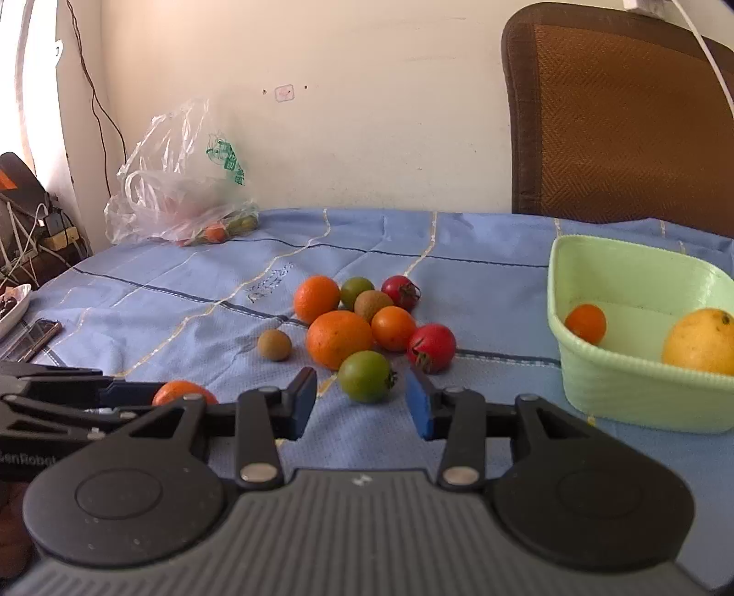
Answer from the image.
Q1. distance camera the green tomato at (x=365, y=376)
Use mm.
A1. roughly 170 mm

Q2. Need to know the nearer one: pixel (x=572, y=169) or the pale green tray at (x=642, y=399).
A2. the pale green tray at (x=642, y=399)

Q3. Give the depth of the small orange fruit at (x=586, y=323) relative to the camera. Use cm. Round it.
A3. roughly 18 cm

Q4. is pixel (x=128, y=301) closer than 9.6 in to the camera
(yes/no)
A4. no

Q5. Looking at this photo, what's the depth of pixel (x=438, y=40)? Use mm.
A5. roughly 322 mm

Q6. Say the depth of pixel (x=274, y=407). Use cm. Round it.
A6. roughly 9 cm

